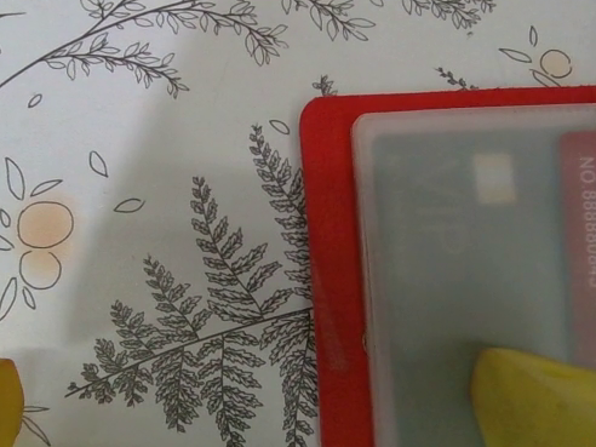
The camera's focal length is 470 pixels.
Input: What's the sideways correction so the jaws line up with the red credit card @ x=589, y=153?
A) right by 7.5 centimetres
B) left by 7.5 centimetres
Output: A)
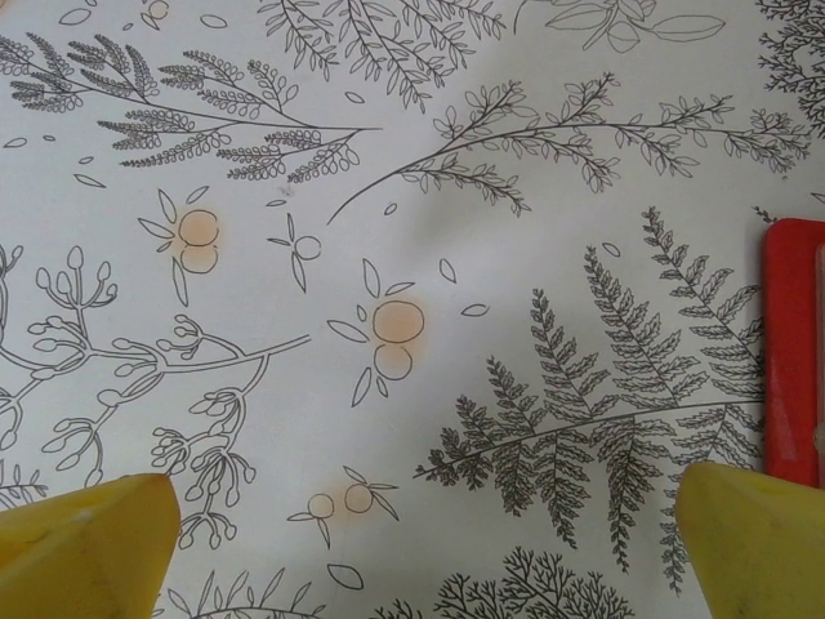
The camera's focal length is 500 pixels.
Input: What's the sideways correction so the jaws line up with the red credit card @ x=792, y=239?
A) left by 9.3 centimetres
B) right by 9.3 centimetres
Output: B)
